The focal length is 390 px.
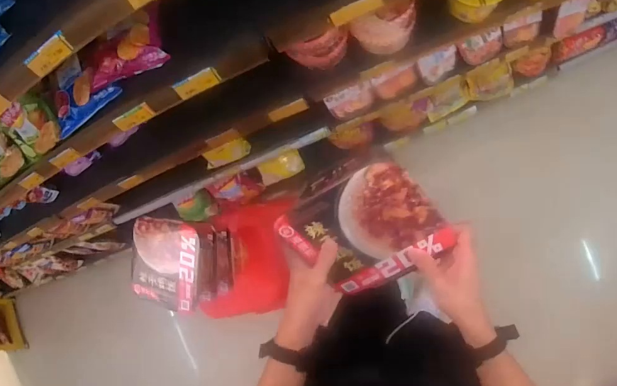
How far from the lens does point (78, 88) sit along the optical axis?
0.629 meters

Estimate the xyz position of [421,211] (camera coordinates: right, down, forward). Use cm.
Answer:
(12.6, 2.3, 42.3)

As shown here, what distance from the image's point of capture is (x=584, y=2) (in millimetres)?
825

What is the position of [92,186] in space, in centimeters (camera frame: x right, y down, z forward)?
(-65.5, 0.9, 103.9)

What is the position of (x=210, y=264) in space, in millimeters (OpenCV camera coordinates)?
(-207, 152, 787)

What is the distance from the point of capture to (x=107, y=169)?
1.017m

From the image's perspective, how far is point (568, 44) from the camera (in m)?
1.103

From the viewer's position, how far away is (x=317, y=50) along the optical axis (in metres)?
0.761

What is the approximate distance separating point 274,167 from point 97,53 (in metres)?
0.809

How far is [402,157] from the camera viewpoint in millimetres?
1452

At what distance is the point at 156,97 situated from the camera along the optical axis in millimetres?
665

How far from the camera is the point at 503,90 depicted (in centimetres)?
126.5

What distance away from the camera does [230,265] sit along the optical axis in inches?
34.50
